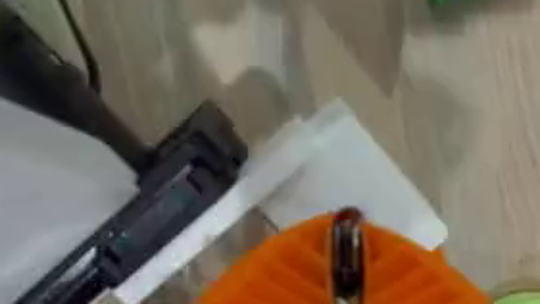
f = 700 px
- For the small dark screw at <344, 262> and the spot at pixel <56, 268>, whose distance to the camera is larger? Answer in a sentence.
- The spot at pixel <56, 268> is the more distant one.
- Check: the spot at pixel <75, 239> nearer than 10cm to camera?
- no
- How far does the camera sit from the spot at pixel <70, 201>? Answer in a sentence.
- I'd estimate 18.2cm.
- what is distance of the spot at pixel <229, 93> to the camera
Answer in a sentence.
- It's about 39.0cm away.
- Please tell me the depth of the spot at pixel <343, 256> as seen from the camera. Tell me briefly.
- Approximately 17.7cm.
